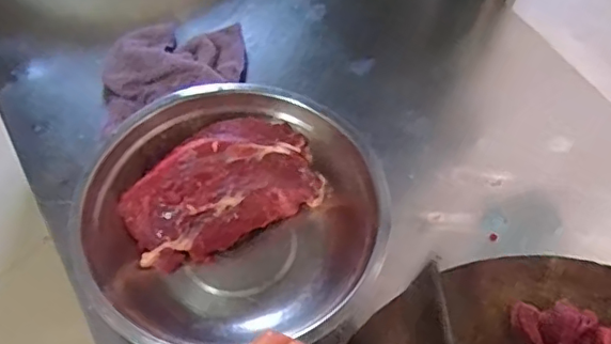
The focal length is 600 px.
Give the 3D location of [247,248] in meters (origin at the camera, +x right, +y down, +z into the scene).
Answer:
(-0.058, 0.075, 0.591)

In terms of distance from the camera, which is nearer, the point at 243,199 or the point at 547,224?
the point at 243,199

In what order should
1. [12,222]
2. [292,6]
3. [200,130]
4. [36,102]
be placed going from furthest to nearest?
[12,222] → [292,6] → [36,102] → [200,130]

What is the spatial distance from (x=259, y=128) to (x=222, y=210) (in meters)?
0.09

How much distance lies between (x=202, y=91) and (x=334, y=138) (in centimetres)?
13.9

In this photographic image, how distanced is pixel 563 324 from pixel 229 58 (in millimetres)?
442

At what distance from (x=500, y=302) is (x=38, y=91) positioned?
52.7 cm

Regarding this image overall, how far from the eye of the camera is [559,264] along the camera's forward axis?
0.52 metres

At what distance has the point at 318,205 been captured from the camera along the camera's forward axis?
0.59 meters

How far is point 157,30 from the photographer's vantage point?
70.9 cm

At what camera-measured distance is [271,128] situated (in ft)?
1.87

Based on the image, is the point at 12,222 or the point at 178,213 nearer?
the point at 178,213

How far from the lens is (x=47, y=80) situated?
0.67 meters

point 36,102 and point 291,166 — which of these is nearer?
point 291,166

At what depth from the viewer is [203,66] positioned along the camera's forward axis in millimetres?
650

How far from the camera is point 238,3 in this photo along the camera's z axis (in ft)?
2.42

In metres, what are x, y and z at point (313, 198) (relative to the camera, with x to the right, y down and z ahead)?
(0.008, 0.025, 0.576)

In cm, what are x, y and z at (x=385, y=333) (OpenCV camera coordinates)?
(6.3, 12.9, 47.7)

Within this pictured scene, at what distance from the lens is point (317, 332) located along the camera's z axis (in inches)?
17.88

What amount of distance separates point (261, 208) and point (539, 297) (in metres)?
0.25

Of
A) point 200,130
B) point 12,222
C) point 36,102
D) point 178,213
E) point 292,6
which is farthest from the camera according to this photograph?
point 12,222

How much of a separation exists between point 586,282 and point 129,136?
16.97 inches

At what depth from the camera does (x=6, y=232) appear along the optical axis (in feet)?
4.61
